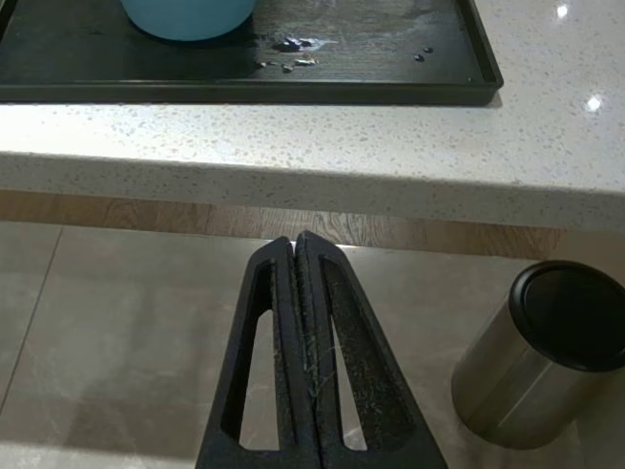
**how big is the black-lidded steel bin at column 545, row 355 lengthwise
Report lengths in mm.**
368 millimeters

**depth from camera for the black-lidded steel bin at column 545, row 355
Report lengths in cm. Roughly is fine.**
93 centimeters

